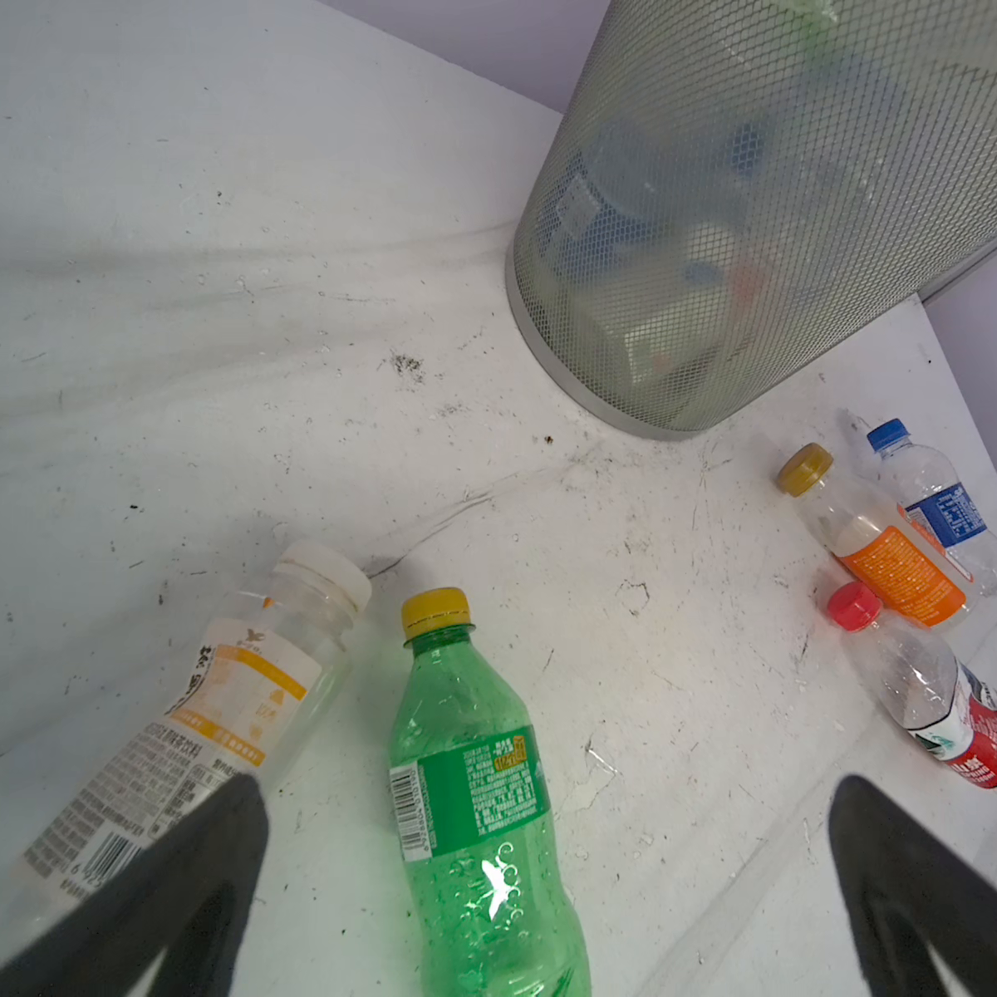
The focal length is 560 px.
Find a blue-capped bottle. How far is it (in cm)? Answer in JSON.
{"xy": [919, 475], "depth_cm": 48.9}
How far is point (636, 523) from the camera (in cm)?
37.7
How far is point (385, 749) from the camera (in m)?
0.26
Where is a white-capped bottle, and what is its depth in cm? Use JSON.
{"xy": [271, 662], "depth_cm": 19.5}
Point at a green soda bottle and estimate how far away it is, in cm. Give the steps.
Location: (503, 936)
Endpoints: (395, 811), (545, 787)
Apparent size = √((545 - 395)² + (811 - 787)²) = 152 px
Real size ≈ 5.8 cm
Distance = focal length × real size / apparent size = 560 × 5.8 / 152 = 21.4 cm
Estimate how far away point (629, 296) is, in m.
0.33
